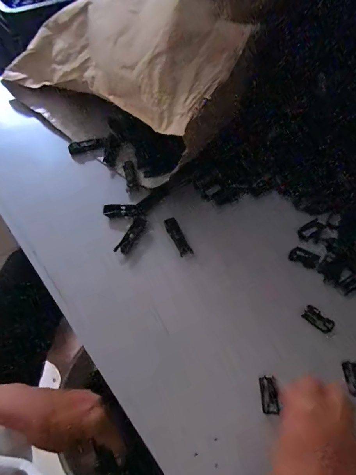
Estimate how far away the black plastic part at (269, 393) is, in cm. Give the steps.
Edge pixels: (267, 375), (271, 414)
Actual size: about 4.6 cm
Size in the image = sqrt((271 - 267)^2 + (414 - 375)^2) = 39 px
Focal length: about 310 px
Distance = focal length * actual size / size in the image = 310 * 4.6 / 39 = 36.6 cm
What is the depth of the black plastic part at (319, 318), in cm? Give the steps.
Edge pixels: (304, 309), (333, 330)
Actual size: about 4.8 cm
Size in the image = sqrt((333 - 304)^2 + (330 - 309)^2) = 36 px
Distance = focal length * actual size / size in the image = 310 * 4.8 / 36 = 41.3 cm
